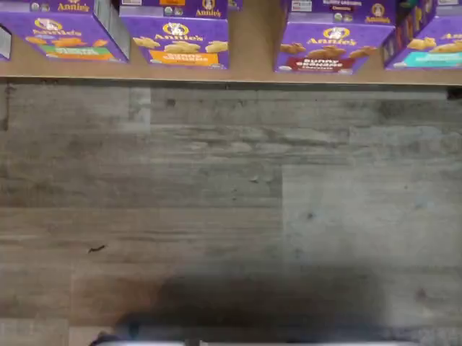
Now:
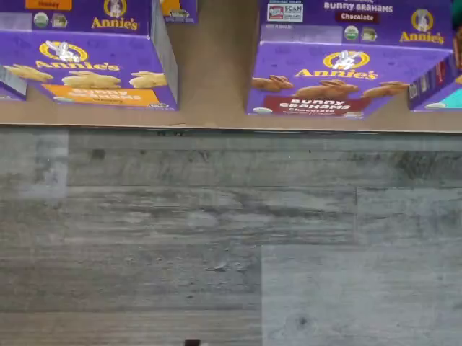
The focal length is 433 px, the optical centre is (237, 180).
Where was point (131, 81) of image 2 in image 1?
[206, 48]
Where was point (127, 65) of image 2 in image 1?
[208, 37]
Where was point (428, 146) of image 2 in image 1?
[400, 97]
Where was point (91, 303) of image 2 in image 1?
[168, 202]
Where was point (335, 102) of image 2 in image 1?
[332, 61]
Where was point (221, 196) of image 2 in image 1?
[254, 131]
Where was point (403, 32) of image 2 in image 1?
[367, 16]
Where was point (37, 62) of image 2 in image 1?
[156, 35]
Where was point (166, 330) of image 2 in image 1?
[218, 220]
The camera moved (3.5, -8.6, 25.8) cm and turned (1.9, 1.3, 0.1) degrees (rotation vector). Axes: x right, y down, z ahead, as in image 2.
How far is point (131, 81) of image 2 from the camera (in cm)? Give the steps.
In image 1: (206, 48)
Lens distortion: small
Without the rotation = (206, 48) rotated by (-1.9, -1.3, -0.1) degrees = (196, 63)
Shift in x = 196 - 131 = 65 px
Pixels from centre = 196 - 237 = -41 px
Depth = (focal length * move right - pixels from centre * move ahead) / shift = (433 * 3.5 - (-41) * 25.8) / 65 = (1515.5 - (-1057.8)) / 65 = 2573.3 / 65 = 39.6 cm
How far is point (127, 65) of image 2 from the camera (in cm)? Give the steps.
In image 1: (208, 37)
Lens distortion: small
Without the rotation = (208, 37) rotated by (-1.9, -1.3, -0.1) degrees = (198, 53)
Shift in x = 198 - 127 = 71 px
Pixels from centre = 198 - 237 = -39 px
Depth = (focal length * move right - pixels from centre * move ahead) / shift = (433 * 3.5 - (-39) * 25.8) / 71 = (1515.5 - (-1006.2)) / 71 = 2521.7 / 71 = 35.5 cm
